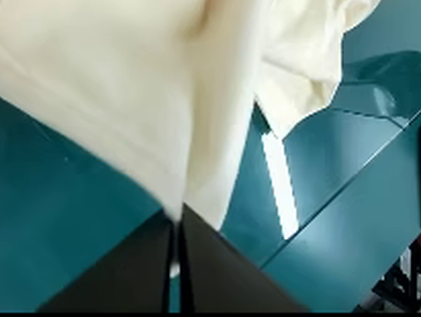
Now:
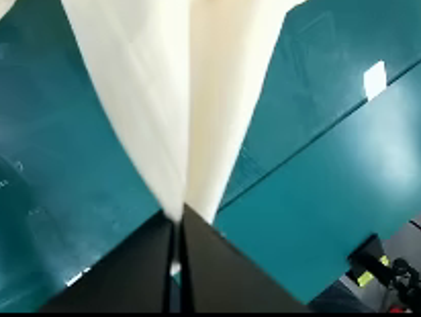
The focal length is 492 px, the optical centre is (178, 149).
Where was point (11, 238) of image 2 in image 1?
out of view
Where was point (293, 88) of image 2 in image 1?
[239, 225]
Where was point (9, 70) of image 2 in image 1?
out of view
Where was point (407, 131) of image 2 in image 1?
[337, 248]
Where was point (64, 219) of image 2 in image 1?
out of view
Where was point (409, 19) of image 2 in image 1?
[337, 149]
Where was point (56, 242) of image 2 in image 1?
out of view
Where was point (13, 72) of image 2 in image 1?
out of view
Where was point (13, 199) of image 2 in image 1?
out of view
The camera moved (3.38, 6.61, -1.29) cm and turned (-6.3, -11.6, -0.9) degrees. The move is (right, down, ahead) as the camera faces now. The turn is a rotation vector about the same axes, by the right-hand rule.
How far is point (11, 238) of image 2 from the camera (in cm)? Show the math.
Match in image 1: out of view, so can't triangulate
Depth by eye ≈ 32.2 cm
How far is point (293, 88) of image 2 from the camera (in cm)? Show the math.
Match in image 1: (239, 225)
Lens distortion: small
Without the rotation = (239, 225) rotated by (6.3, 11.6, 0.9) degrees = (342, 174)
Shift in y = 174 − 88 = 86 px
Pixels from centre = 174 − 149 = 25 px
Depth = (focal length × move down − pixels from centre × move ahead) / shift = (492 × 6.61 − 25 × (-1.29)) / 86 = (3252.12 − (-32.25)) / 86 = 3284.37 / 86 = 38.2 cm
